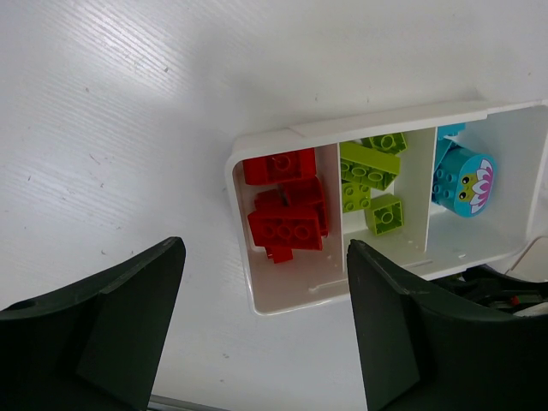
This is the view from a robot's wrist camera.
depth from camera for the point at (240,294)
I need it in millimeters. About 375 millimeters.
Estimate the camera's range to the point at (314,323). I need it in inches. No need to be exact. About 16 inches.
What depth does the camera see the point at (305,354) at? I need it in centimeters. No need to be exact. Around 43 centimeters.
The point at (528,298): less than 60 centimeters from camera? Yes.
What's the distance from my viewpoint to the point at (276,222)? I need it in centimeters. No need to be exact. 29 centimeters or so.
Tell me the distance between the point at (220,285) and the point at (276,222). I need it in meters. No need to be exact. About 0.12 meters apart.
